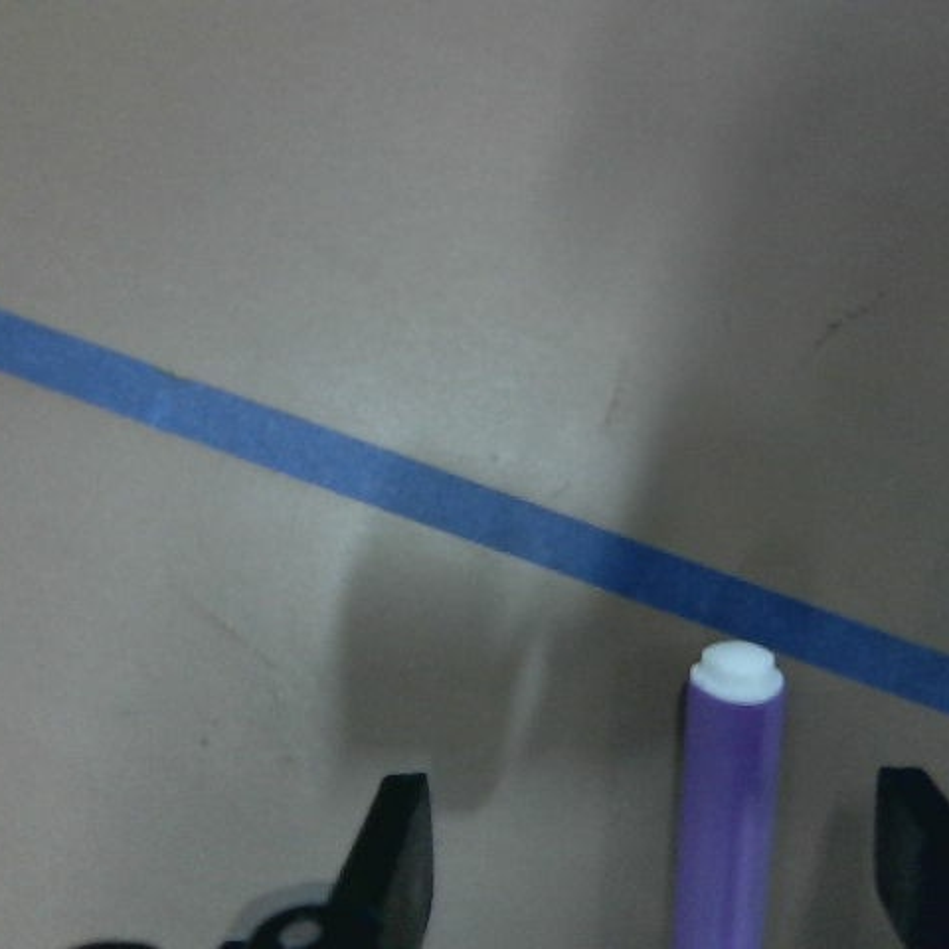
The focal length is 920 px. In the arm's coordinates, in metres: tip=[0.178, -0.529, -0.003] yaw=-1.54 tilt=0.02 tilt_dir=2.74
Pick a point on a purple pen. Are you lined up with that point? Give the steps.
Purple pen: at (730, 811)
Going straight down, the gripper lands at: (648, 791)
Error right in the picture ≈ 0.014 m
Error up in the picture ≈ 0.000 m
Picture right, in the arm's axes = (cos(yaw), sin(yaw)) = (cos(-1.54), sin(-1.54)) = (0.031, -1.000)
Picture up, in the arm's axes = (-sin(yaw), cos(yaw)) = (1.000, 0.031)
Move = error right × picture right + error up × picture up = 0.014 × (0.031, -1.000) + 0.000 × (1.000, 0.031) = (0.000, -0.014) m
Target = tip + move = (0.178, -0.529) + (0.000, -0.014) = (0.178, -0.543) m
Distance to move = √(0.000² + (-0.014)²) = 0.014 m
Lined up (within 0.02 m)? 0.014 < 0.02, so yes
